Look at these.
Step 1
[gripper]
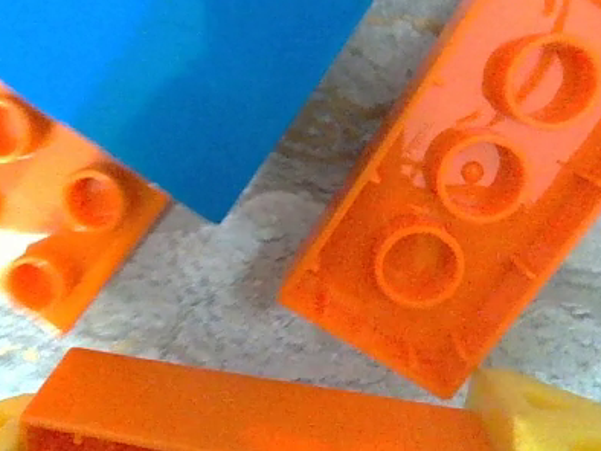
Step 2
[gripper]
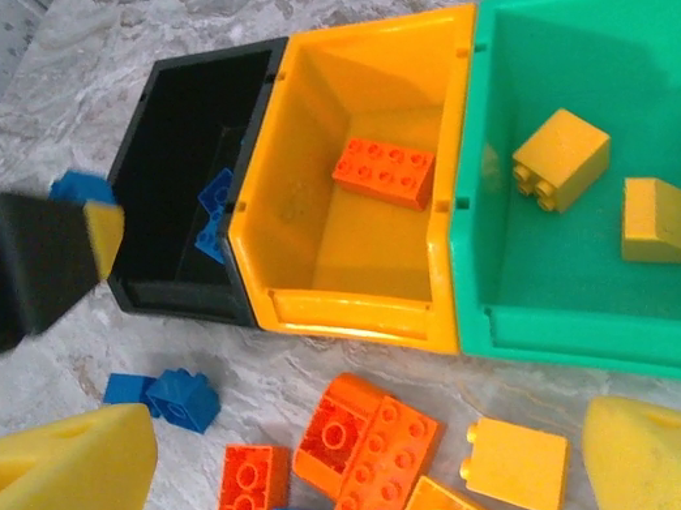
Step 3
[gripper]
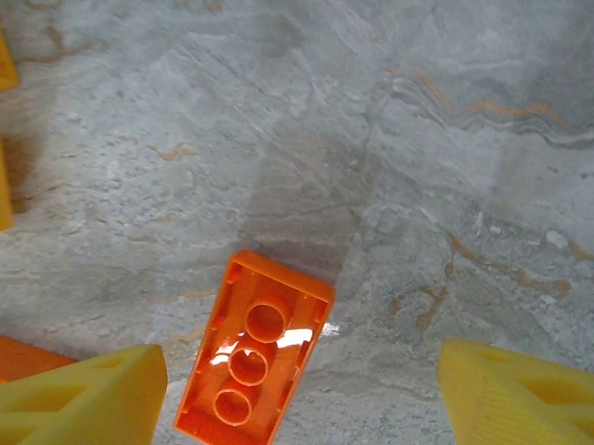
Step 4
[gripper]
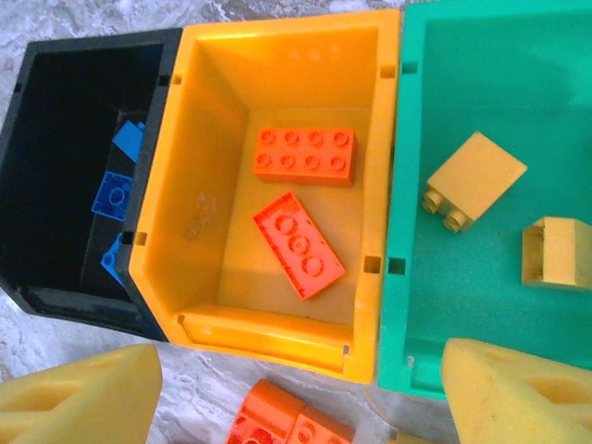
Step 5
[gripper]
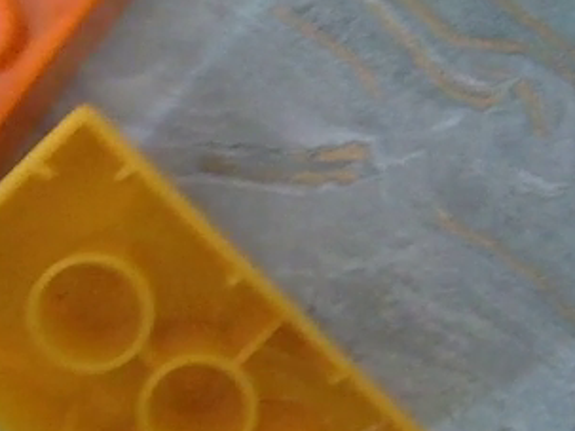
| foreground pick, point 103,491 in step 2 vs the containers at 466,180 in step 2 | point 103,491 in step 2 |
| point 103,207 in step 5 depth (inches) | 3 |
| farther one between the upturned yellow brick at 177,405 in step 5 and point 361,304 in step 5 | point 361,304 in step 5 |
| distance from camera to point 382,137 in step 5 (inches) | 4 |
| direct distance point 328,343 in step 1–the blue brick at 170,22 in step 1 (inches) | 3 |
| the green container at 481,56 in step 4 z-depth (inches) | 7 |
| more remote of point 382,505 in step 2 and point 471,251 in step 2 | point 382,505 in step 2 |
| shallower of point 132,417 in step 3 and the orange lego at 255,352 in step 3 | point 132,417 in step 3 |
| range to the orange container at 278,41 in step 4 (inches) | 7 |
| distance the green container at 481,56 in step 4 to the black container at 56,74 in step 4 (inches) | 11 |
